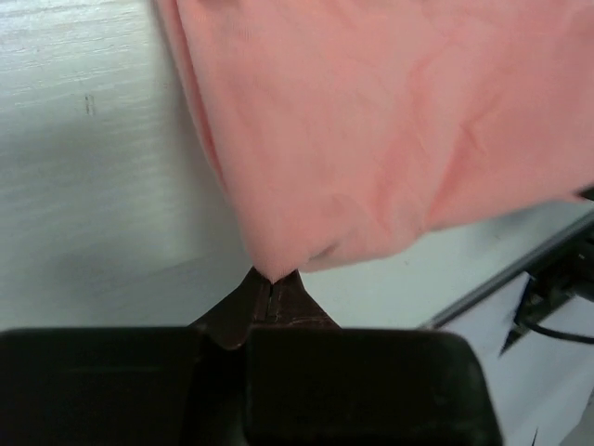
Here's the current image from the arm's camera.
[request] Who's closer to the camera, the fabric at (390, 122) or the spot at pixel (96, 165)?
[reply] spot at pixel (96, 165)
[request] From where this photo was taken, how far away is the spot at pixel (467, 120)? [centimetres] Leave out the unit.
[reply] 18.9
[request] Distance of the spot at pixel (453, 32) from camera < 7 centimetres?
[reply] no
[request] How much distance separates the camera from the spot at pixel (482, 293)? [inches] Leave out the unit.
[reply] 12.3
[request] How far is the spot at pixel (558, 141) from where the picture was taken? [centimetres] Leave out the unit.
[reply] 19.0
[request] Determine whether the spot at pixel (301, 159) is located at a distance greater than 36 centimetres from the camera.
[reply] no
